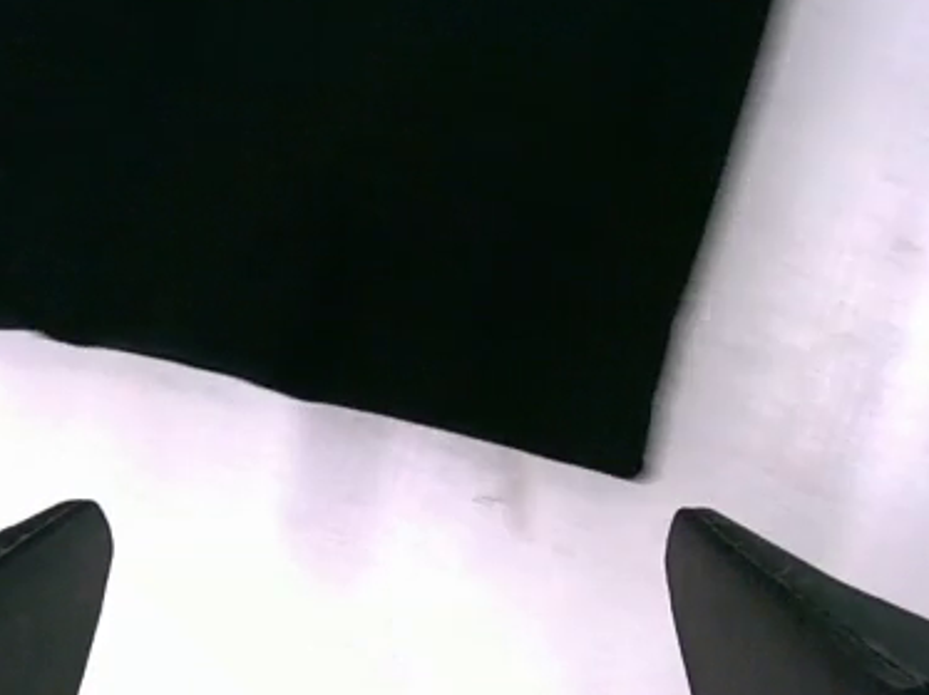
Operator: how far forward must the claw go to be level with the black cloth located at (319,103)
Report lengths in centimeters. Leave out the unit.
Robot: 12.7
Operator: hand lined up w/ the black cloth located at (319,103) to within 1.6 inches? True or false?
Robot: True.
